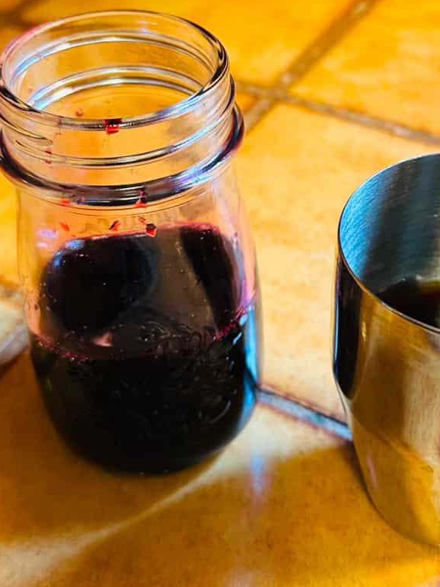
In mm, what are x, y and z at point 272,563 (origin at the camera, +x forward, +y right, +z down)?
(378, 21, 105)

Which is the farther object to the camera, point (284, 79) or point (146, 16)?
point (284, 79)

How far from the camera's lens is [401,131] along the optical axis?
0.60 meters

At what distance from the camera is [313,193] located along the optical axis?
546 mm

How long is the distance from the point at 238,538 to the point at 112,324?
0.33ft

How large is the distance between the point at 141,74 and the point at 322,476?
0.63ft

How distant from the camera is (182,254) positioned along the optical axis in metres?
0.38

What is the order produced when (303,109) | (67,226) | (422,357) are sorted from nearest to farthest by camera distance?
(422,357) < (67,226) < (303,109)

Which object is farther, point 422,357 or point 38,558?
point 38,558

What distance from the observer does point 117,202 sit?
0.34 meters

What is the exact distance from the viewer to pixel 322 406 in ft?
1.42

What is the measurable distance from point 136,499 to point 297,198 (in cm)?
21

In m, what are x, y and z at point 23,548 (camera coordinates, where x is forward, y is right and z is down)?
(0.39, -0.08, 0.10)

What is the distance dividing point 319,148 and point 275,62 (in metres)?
0.12

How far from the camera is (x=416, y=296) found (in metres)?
0.38

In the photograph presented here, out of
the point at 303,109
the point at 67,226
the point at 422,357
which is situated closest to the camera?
the point at 422,357

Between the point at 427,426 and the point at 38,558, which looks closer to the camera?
the point at 427,426

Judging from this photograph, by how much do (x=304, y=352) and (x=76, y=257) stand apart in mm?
132

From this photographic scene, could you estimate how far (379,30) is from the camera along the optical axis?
0.71 m

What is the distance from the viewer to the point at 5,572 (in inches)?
15.1

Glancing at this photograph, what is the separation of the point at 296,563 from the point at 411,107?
0.35m

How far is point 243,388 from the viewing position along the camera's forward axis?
404 mm

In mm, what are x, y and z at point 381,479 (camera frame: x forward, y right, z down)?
(372, 63, 72)
